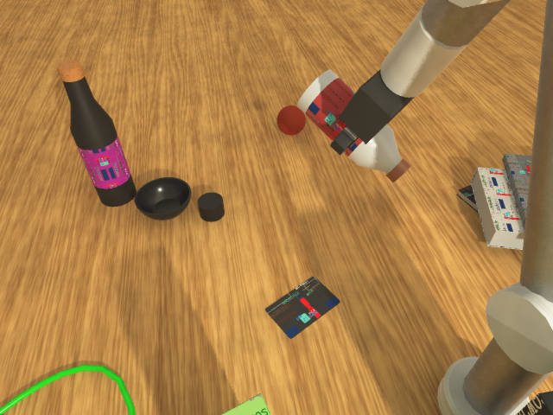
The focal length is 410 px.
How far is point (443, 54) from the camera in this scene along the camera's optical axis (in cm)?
34.4

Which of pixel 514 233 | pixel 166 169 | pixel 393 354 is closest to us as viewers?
pixel 393 354

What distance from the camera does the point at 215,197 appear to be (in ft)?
2.15

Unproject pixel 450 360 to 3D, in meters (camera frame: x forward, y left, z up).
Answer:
(0.486, -0.204, -0.180)

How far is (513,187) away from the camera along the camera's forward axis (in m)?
0.62

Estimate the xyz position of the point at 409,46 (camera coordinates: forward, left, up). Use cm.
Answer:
(35.9, -11.5, 13.9)

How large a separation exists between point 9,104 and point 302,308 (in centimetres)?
82.5

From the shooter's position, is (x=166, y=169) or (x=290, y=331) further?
(x=166, y=169)

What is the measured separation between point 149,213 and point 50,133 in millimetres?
379

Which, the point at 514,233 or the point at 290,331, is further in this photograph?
the point at 514,233

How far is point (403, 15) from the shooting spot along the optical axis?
1269 mm

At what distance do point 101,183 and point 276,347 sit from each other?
37.4 centimetres

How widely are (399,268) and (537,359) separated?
284 millimetres

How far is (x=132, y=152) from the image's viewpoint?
790 mm

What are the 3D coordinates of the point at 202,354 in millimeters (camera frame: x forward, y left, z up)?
(498, 89, -176)

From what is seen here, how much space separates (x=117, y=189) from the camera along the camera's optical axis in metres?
0.66

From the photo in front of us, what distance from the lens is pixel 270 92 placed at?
3.094ft

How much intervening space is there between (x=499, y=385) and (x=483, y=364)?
2.1 cm

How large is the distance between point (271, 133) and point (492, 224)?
43.2 centimetres

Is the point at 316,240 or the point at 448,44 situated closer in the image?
the point at 448,44

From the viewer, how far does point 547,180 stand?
264 mm

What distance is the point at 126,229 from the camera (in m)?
0.65

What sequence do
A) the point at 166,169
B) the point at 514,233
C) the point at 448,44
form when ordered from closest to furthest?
the point at 448,44
the point at 514,233
the point at 166,169
